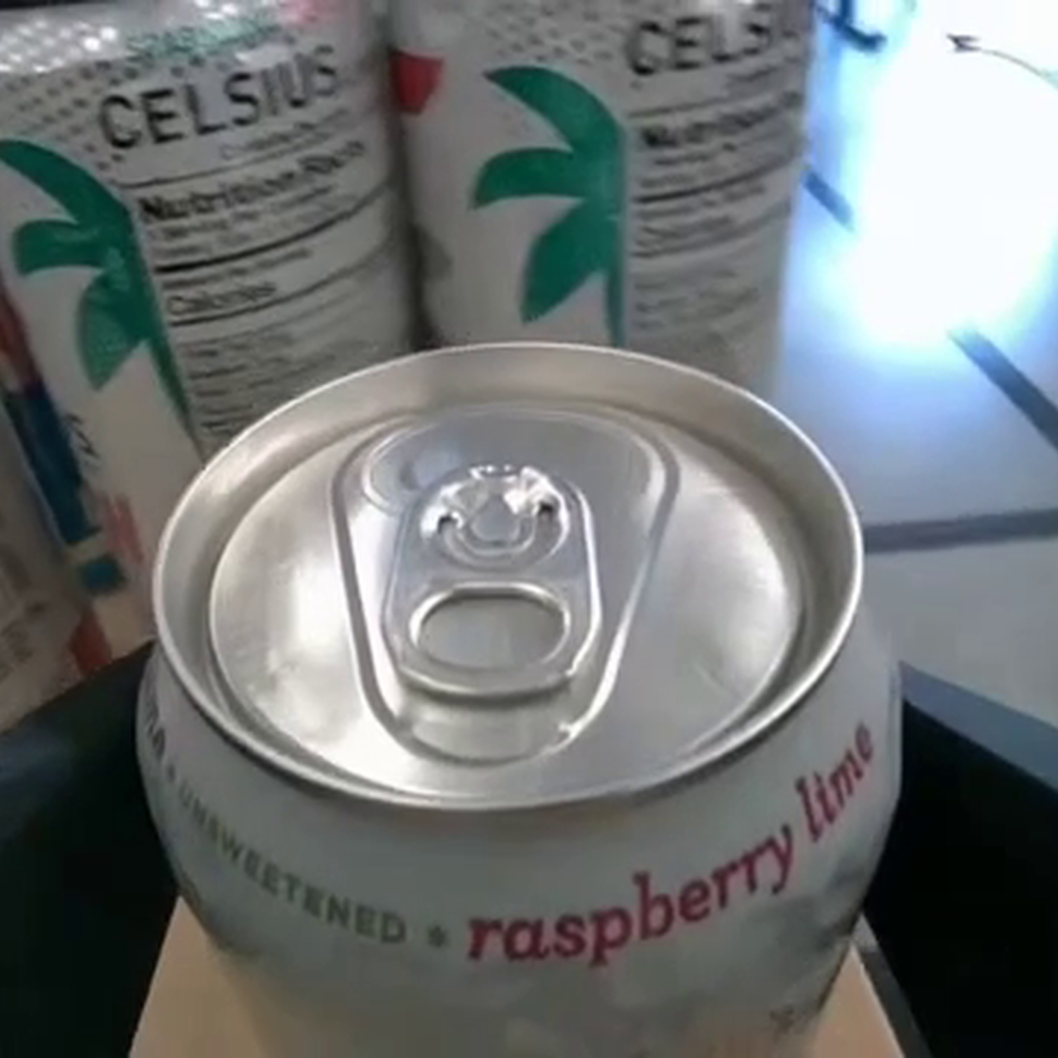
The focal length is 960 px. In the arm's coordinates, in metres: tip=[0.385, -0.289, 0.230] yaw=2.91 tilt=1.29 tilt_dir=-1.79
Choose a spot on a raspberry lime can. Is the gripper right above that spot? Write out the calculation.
Raspberry lime can: at (512, 615)
Going straight down, the gripper lands at: (527, 690)
Offset right in the picture ≈ -0.003 m
Offset up in the picture ≈ -0.021 m, after correcting for the viewing angle (in raw pixels, the point is above the landing spot)
Picture right, in the arm's axes = (cos(yaw), sin(yaw)) = (cos(2.91), sin(2.91)) = (-0.973, 0.230)
Picture up, in the arm's axes = (-sin(yaw), cos(yaw)) = (-0.230, -0.973)
Move = offset right × picture right + offset up × picture up = -0.003 × (-0.973, 0.230) + (-0.021) × (-0.230, -0.973) = (0.008, 0.020) m
Target = tip + move = (0.385, -0.289) + (0.008, 0.020) = (0.393, -0.269) m
Length of the move = √(0.008² + 0.020²) = 0.022 m
Lined up (within 0.02 m)? 0.022 ≥ 0.02, so no
